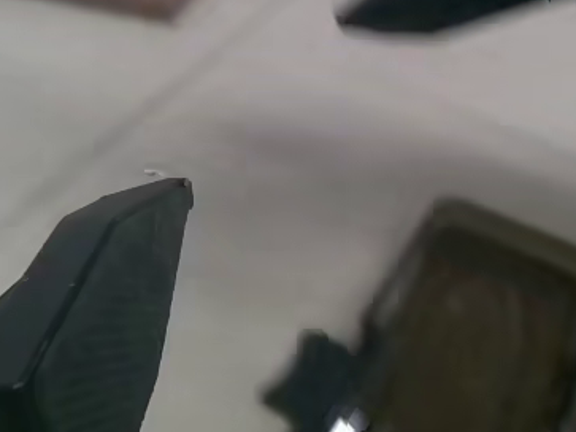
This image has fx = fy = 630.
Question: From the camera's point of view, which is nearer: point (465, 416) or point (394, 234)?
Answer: point (465, 416)

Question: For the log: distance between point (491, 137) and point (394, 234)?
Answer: 8.7 cm

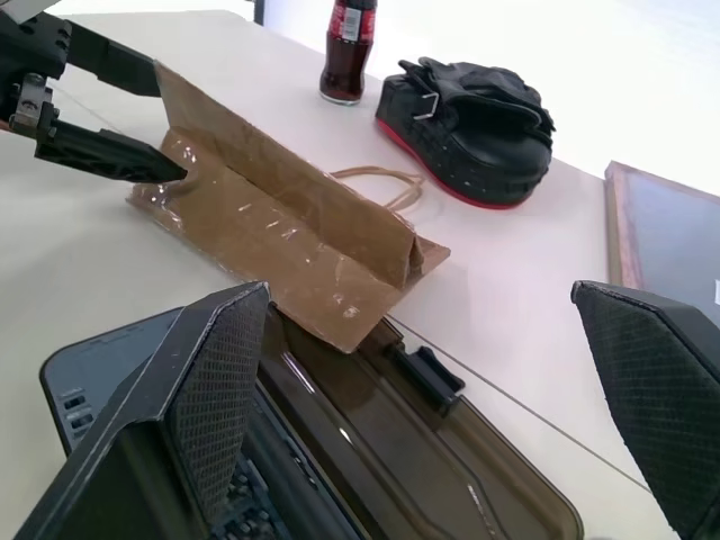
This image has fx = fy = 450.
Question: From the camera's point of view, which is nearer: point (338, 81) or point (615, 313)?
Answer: point (615, 313)

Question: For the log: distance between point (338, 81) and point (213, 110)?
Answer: 29.4 cm

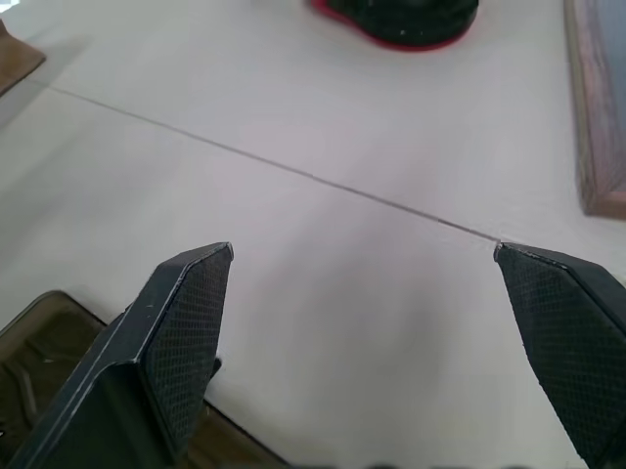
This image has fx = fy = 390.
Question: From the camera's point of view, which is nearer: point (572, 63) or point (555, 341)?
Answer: point (555, 341)

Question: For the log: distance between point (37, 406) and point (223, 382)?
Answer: 10.3 cm

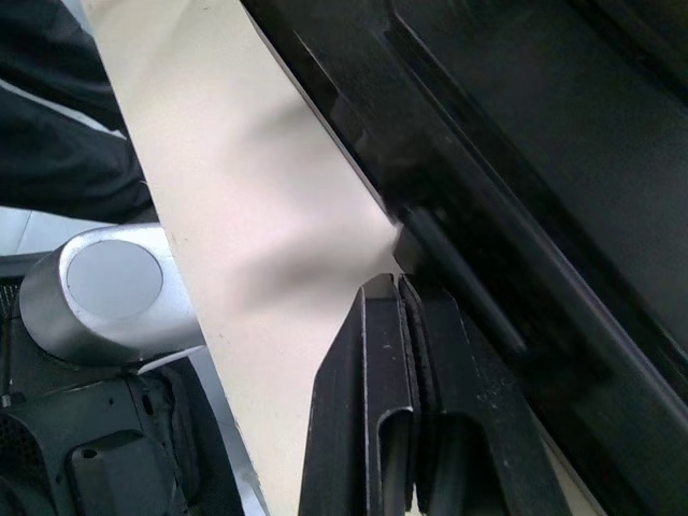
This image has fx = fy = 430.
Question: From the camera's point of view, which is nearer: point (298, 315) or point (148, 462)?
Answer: point (298, 315)

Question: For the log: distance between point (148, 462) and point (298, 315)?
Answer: 18.3 cm

